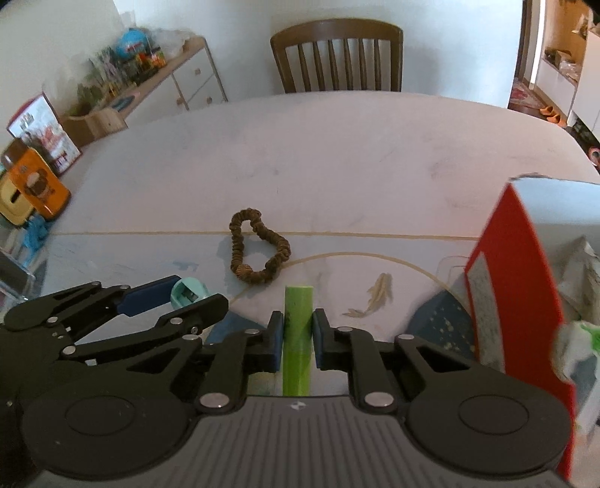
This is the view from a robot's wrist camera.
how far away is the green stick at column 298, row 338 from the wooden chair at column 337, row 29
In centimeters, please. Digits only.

99.3

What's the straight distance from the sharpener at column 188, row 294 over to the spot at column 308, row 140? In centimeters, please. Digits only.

26.3

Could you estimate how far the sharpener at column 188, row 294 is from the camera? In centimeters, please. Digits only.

19.0

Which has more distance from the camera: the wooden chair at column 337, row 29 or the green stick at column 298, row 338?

wooden chair

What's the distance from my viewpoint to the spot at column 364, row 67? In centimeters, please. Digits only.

83.6

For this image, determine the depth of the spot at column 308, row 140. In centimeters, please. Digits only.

35.9

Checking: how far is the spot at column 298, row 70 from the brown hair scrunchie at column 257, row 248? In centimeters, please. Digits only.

89.7

